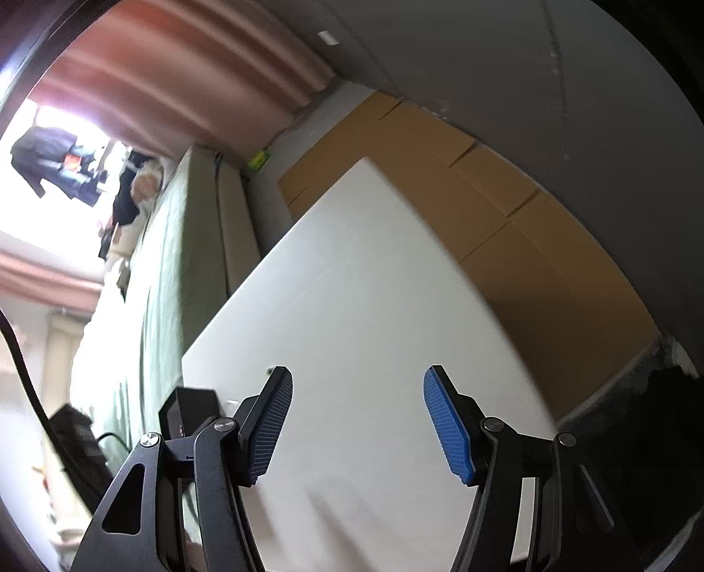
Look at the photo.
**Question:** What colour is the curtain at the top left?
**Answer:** Pink

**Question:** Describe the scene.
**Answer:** A two-fingered gripper is held over a mostly bare white surface in a room, seen at a tilt. Flattened brown cardboard lies beyond the surface next to a dark grey area. On the left are a pale green covered piece of furniture, curtains and clothes hanging in front of a bright window.

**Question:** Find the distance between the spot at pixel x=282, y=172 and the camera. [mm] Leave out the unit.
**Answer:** 1172

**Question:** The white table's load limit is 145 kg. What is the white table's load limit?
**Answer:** The white table's load limit is 145 kg.

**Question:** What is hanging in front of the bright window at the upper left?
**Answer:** Dark clothes are hanging there.

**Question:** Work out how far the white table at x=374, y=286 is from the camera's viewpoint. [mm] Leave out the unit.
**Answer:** 201

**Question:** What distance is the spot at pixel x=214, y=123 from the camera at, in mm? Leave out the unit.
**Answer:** 1030

